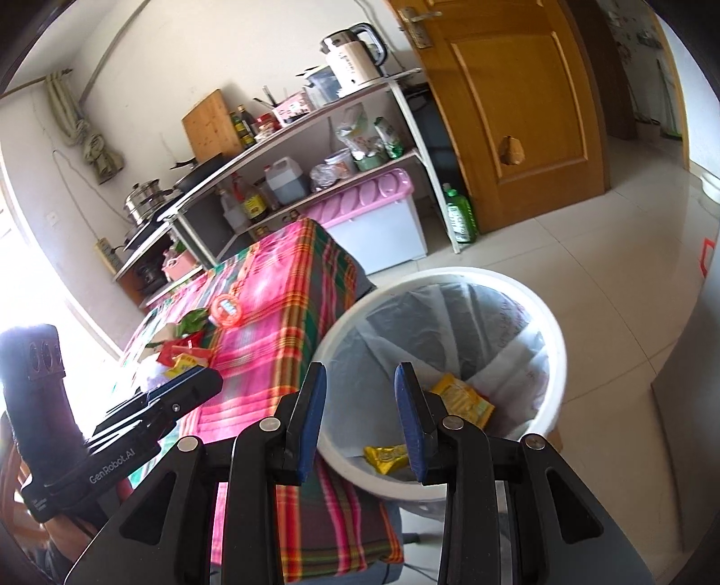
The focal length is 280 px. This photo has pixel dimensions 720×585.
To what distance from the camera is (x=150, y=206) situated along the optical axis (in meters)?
1.079

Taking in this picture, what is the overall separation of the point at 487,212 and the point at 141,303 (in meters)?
1.917

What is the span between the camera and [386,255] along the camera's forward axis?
1.143 m

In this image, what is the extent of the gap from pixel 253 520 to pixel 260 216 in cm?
142.6

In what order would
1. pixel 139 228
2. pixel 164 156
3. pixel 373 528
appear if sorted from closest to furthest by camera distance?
1. pixel 373 528
2. pixel 139 228
3. pixel 164 156

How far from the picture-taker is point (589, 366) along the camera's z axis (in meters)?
0.514

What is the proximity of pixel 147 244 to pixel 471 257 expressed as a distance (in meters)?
1.444

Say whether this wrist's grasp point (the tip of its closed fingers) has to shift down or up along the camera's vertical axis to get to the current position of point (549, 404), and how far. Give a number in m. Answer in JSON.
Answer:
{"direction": "down", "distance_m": 0.035}

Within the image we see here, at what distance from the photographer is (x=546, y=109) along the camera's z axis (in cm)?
69.4

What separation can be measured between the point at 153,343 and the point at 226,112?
123.2 centimetres

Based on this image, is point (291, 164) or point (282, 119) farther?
point (291, 164)

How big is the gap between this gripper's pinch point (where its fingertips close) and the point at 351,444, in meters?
0.140

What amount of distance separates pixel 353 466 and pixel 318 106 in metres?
1.165

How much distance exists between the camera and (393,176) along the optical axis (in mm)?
1119

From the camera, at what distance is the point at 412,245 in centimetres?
110.0

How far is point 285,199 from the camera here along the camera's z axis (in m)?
1.239

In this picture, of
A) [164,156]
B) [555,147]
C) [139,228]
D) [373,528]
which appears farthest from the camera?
[164,156]

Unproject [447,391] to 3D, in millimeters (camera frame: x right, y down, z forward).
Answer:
(119, 119, 345)

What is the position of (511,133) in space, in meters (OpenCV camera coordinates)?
(0.585, -0.646, 0.790)

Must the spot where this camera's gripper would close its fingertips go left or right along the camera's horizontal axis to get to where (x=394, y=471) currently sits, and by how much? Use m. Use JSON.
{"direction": "right", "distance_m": 0.031}

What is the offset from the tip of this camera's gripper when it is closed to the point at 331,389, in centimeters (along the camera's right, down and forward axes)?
(-2.9, 5.3, 14.9)

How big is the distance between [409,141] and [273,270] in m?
1.060

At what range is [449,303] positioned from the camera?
316 mm

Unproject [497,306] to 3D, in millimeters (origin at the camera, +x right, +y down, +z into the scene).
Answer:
(150, 4, 274)

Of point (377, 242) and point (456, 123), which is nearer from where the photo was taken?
point (456, 123)

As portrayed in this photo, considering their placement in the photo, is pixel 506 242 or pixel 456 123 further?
pixel 506 242

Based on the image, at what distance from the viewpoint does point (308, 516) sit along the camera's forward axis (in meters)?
0.146
